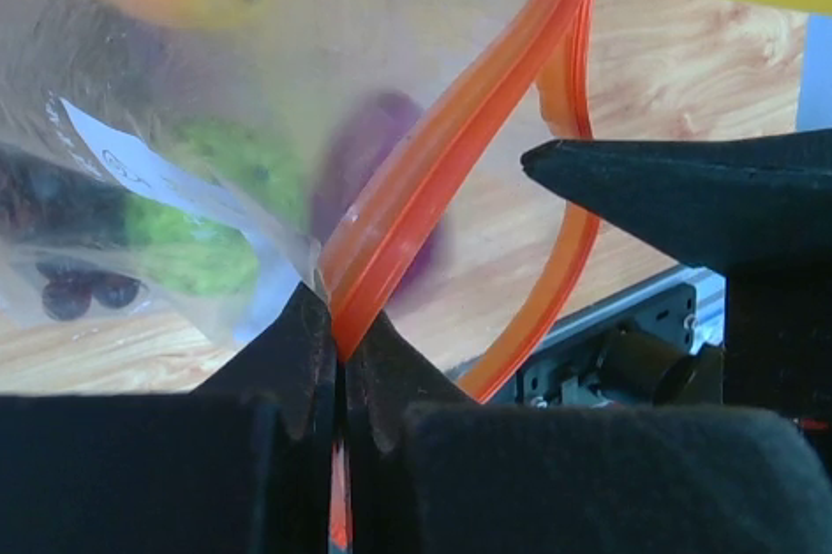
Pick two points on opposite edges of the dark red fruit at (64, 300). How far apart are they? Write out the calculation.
Physical size ≈ 2.2 cm
Edge pixels: (43, 300), (90, 300)
Apparent size = 90 − 43 = 47 px
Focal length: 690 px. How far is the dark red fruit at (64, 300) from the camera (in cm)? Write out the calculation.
Distance = focal length × physical size ÷ apparent size = 690 × 2.2 ÷ 47 = 32.3 cm
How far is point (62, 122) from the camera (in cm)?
31.1
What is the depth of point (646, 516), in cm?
3.1
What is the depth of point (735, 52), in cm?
54.8
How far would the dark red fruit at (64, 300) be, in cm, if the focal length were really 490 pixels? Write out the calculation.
Distance = focal length × physical size ÷ apparent size = 490 × 2.2 ÷ 47 = 22.9 cm
